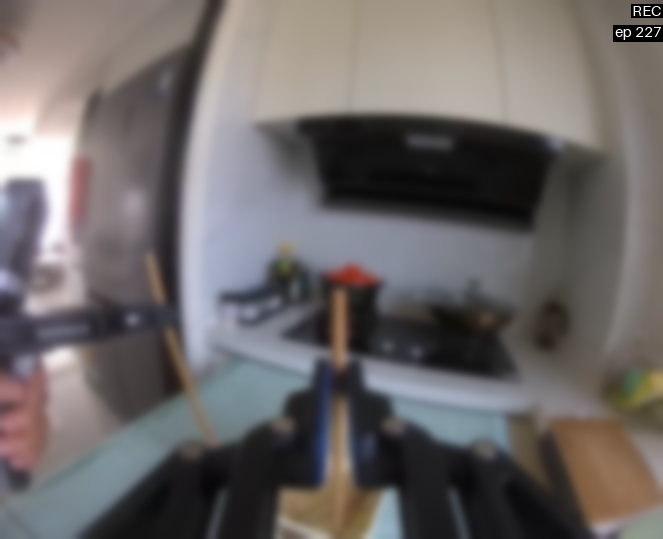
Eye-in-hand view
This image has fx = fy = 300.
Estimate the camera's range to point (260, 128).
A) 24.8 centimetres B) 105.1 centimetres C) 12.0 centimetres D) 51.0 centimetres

B

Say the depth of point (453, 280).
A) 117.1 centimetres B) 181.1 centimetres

A

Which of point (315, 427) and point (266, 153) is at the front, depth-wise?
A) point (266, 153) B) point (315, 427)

B

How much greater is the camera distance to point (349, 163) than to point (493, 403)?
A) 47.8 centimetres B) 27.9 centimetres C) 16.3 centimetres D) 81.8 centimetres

A

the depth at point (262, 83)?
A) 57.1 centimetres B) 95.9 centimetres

B

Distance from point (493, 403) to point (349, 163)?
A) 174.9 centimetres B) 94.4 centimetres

B

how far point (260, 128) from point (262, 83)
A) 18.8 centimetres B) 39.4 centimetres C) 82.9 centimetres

A

